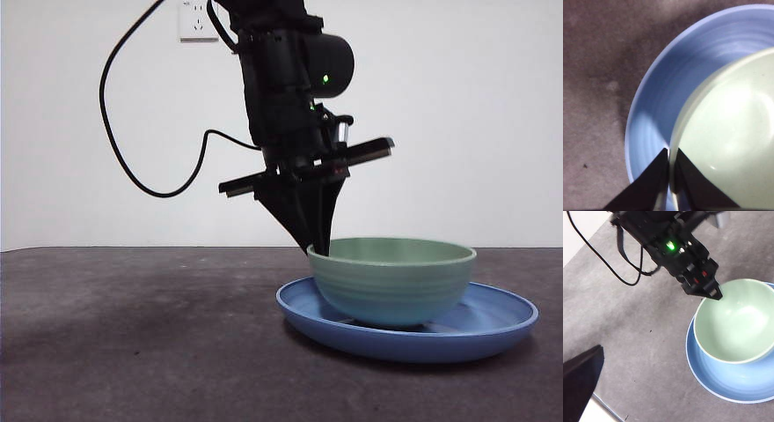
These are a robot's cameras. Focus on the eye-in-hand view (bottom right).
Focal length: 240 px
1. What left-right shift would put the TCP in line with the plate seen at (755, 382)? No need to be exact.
right by 9 cm
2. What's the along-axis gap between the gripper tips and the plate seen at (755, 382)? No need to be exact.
approximately 17 cm
